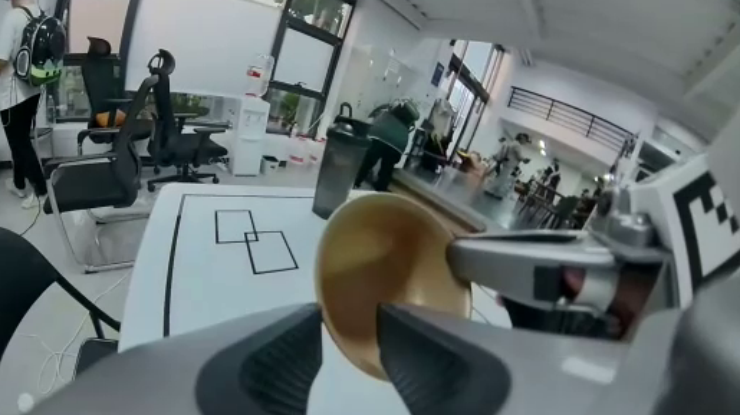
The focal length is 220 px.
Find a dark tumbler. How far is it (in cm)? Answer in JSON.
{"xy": [345, 150], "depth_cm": 39.5}
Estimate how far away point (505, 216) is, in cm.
308.4
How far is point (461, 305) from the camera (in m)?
0.139
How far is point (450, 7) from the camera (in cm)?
233.2
